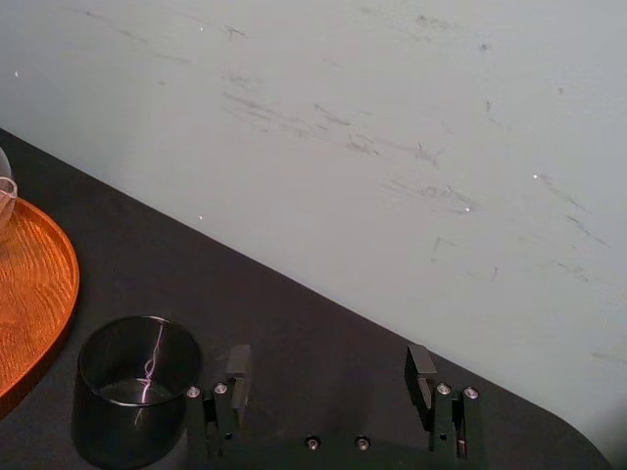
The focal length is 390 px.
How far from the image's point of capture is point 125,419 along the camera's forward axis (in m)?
0.19

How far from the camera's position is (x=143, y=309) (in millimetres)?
321

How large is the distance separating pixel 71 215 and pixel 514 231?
441mm

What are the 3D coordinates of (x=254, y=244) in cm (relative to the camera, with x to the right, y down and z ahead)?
(-7.1, 0.4, 44.7)

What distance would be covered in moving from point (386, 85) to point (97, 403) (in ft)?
1.07

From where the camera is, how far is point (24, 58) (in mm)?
462

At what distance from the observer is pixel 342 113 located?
370 mm

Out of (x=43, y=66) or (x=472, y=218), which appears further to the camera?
(x=43, y=66)

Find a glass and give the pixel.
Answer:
(135, 387)

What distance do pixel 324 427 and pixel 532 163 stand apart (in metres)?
0.28

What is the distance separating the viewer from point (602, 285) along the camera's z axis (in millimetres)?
349

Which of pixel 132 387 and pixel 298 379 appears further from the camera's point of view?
pixel 298 379

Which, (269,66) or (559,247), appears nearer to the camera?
(559,247)

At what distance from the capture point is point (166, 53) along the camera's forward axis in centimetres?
40.6

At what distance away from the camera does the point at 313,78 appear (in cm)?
36.8

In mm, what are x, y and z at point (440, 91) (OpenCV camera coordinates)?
(110, -132, 339)

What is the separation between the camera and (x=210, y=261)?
0.41 m

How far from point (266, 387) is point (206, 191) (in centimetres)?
24.2
